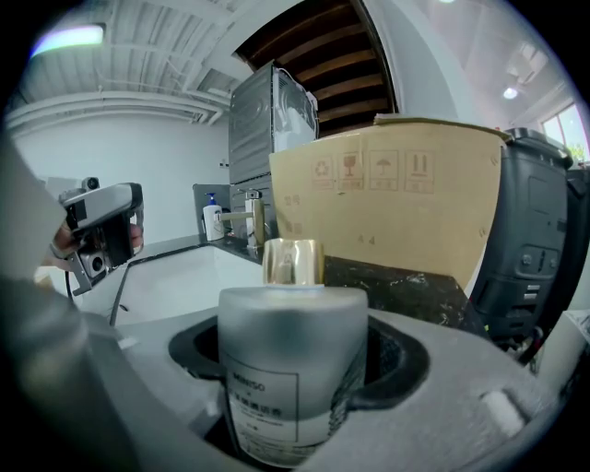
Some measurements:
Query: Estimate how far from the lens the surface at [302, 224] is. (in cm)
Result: The surface at [302, 224] sits about 35.7 cm away.
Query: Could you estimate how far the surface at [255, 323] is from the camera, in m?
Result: 0.063 m, roughly.
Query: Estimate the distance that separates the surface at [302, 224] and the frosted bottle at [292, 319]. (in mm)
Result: They're about 303 mm apart.
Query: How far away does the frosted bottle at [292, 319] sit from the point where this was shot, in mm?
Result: I'd estimate 63 mm.
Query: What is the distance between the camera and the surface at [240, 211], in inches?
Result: That's 38.5 in.
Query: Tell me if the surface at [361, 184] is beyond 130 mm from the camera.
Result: yes
